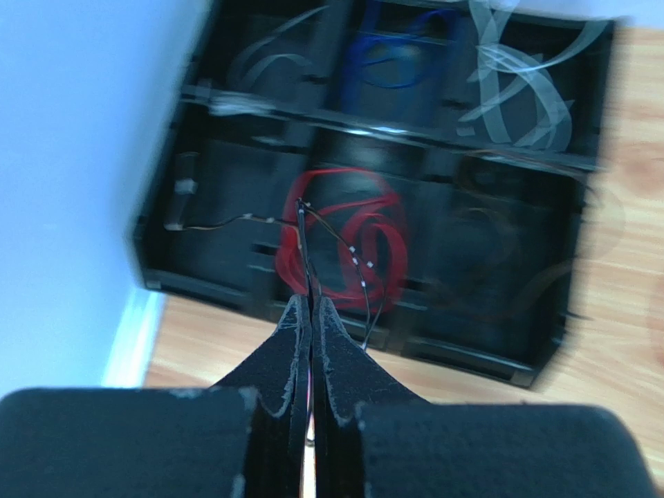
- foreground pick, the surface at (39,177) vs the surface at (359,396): The surface at (359,396)
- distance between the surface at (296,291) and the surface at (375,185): 13.6 cm
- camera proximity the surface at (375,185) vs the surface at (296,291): The surface at (296,291)
